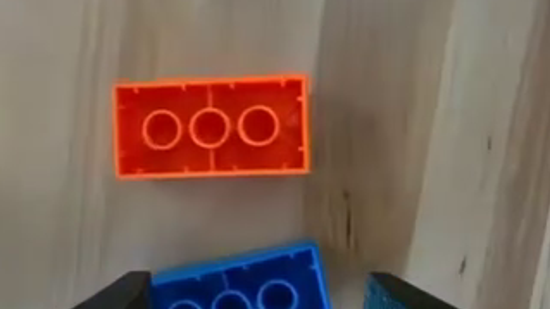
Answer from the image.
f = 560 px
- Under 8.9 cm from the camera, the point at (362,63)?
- no
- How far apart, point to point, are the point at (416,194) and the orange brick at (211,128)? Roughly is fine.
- approx. 8 cm
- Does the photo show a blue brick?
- yes
